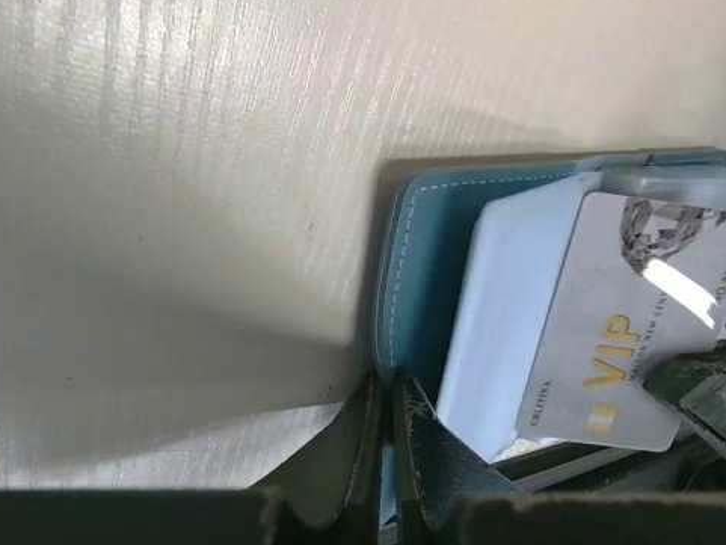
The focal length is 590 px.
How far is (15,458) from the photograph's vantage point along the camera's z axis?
102 mm

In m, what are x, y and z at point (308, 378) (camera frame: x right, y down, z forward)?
(-0.012, 0.024, 0.136)

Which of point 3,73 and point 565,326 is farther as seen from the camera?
point 565,326

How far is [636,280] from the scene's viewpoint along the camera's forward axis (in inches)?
6.75

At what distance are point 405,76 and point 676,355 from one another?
5.12 inches

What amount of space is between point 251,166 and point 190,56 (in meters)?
0.020

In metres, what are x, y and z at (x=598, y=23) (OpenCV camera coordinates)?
(0.056, -0.059, 0.142)

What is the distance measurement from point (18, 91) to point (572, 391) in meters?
0.167

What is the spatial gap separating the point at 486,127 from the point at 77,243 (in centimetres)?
8.8

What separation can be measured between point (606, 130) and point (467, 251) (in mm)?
57

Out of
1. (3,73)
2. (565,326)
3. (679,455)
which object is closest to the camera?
(3,73)

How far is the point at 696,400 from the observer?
6.95 inches

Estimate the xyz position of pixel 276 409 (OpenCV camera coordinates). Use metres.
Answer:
(-0.019, 0.031, 0.134)

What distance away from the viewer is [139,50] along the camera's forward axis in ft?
0.286

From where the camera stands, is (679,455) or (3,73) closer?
(3,73)

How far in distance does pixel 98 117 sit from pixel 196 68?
0.016 m

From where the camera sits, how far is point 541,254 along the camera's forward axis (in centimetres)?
15.5

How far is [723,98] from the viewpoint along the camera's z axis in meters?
0.194

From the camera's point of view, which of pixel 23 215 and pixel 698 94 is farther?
pixel 698 94

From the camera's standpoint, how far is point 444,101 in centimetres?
12.4

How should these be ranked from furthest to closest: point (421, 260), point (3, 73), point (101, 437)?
point (421, 260), point (101, 437), point (3, 73)

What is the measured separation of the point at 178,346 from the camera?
11.2 cm

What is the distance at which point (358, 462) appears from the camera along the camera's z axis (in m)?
0.086
